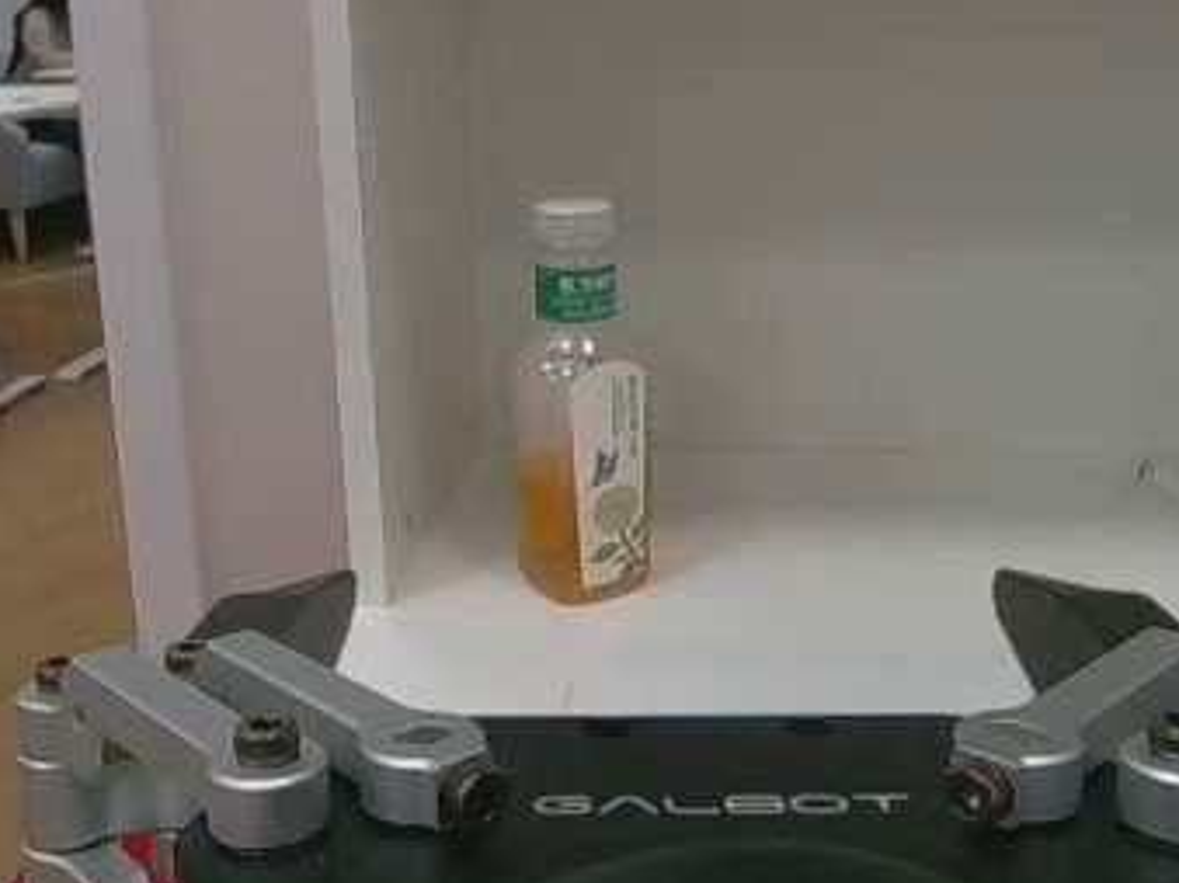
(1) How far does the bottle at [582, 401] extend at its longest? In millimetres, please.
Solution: 207 millimetres.
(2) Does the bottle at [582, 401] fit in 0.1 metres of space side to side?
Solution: Yes.
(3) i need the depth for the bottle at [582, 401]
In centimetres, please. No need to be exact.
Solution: 67 centimetres.
